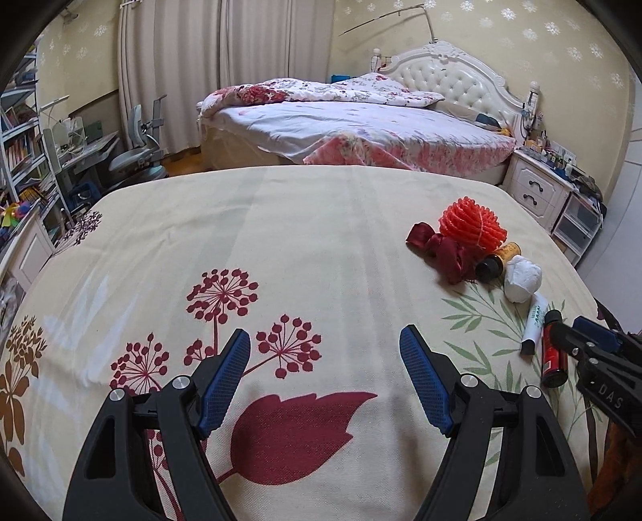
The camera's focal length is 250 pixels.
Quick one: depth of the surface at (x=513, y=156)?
~1.235 meters
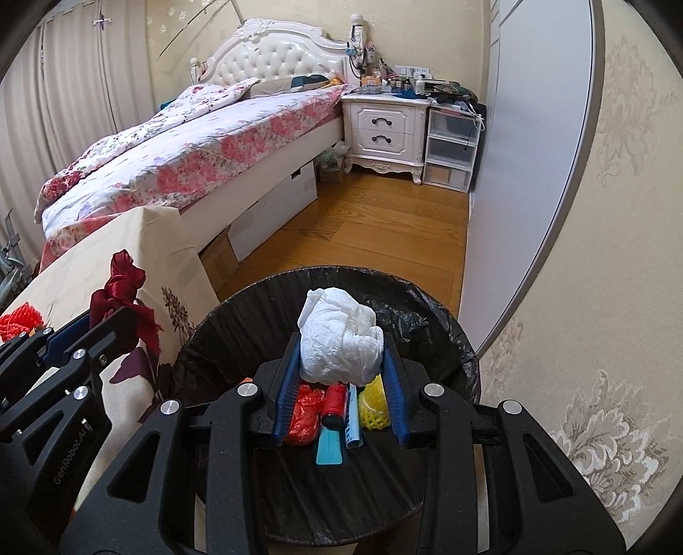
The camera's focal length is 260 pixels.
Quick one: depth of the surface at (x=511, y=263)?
~0.412 meters
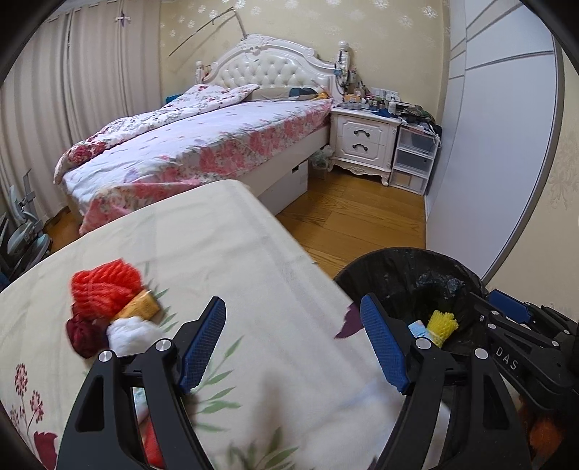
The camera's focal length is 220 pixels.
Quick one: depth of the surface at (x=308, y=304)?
~0.183 meters
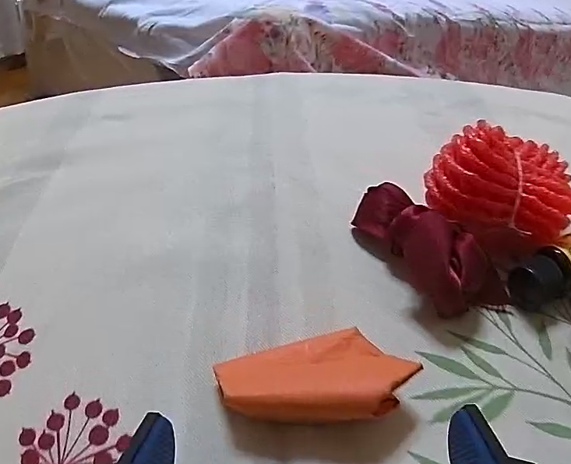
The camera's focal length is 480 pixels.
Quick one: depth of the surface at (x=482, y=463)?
~0.087 meters
